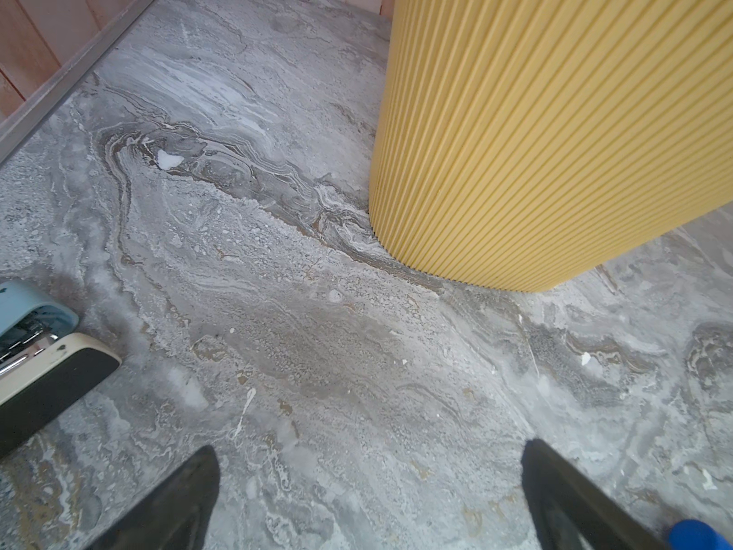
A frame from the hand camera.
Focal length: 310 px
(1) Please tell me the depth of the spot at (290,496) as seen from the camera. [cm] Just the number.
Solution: 18.5
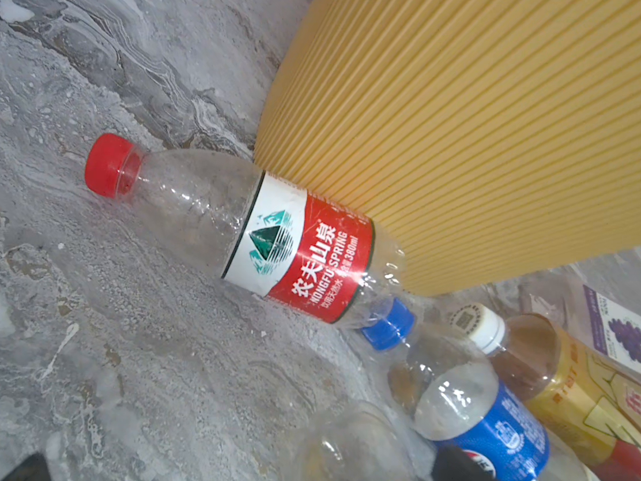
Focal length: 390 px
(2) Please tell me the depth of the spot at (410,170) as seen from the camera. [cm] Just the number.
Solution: 20.4
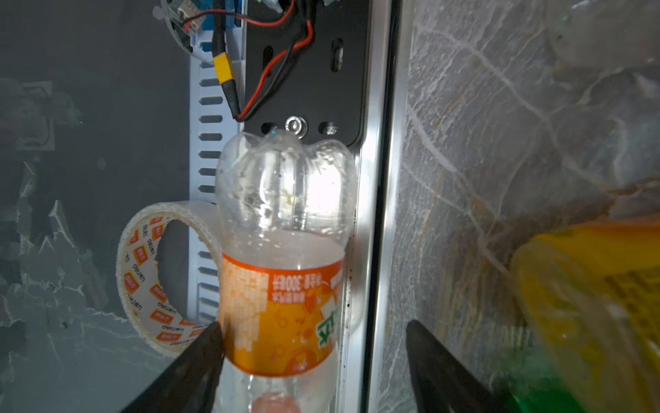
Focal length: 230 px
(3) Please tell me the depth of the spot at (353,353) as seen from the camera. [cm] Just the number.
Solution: 13.9
